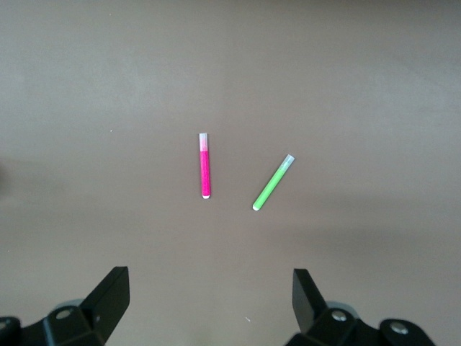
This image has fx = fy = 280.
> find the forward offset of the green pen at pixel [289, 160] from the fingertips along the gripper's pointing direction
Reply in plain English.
The along-axis distance from the fingertips to the green pen works out to 40.2 centimetres.
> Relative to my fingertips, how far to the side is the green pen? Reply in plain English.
The side-to-side move that centers the gripper on the green pen is 12.9 centimetres to the right.
